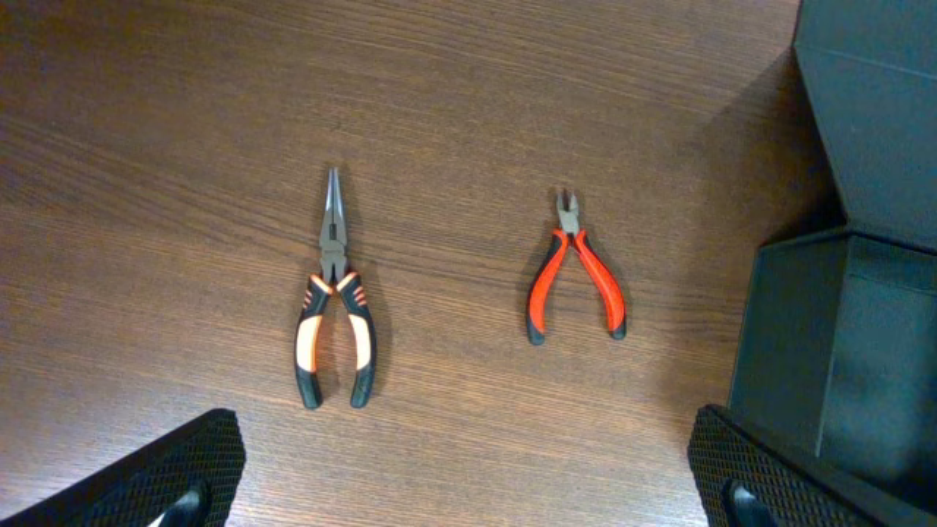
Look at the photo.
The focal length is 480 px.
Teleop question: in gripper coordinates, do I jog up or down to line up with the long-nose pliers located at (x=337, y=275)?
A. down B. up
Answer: A
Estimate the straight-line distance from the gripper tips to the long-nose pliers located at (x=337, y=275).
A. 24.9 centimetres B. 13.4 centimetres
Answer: A
